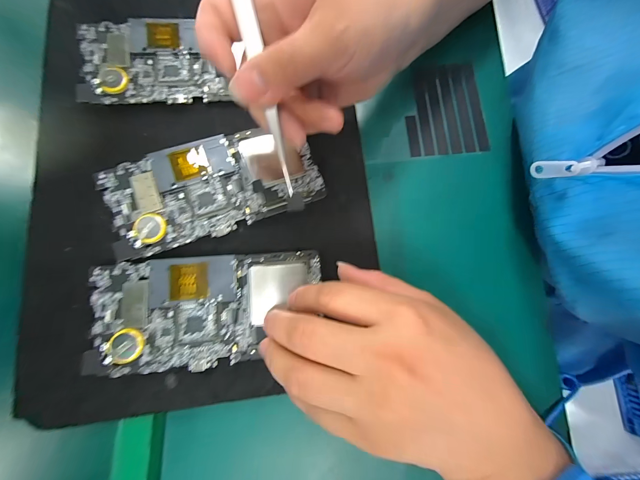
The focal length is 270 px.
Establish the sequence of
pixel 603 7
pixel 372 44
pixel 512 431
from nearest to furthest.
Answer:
pixel 512 431
pixel 372 44
pixel 603 7

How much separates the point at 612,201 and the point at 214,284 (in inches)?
9.77

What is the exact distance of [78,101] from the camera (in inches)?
8.07

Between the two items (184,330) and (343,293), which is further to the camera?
(184,330)

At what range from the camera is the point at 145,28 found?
21.9cm

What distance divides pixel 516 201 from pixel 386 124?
135mm

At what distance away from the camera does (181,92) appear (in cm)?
21.7

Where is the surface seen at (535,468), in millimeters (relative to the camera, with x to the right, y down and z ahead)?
(95, 100, 119)

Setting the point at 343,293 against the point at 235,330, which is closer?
the point at 343,293

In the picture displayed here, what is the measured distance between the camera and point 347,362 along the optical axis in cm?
12.4

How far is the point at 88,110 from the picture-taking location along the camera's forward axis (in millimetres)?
209

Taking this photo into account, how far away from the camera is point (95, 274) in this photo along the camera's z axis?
0.183 metres

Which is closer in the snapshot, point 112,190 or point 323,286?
point 323,286

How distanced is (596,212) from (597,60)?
106 millimetres

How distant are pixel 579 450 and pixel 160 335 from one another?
1.188 m

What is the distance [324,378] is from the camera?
126mm

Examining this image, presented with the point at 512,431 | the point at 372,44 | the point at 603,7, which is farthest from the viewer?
the point at 603,7

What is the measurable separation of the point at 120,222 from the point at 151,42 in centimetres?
15.0

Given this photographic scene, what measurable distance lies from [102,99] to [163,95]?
0.146 feet

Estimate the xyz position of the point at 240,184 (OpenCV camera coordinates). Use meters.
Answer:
(-0.062, -0.043, 0.209)

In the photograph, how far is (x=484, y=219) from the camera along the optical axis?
0.801 feet

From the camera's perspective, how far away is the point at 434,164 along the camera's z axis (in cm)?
24.0

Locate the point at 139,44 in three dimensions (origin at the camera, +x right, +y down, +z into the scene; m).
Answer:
(-0.145, -0.157, 0.216)
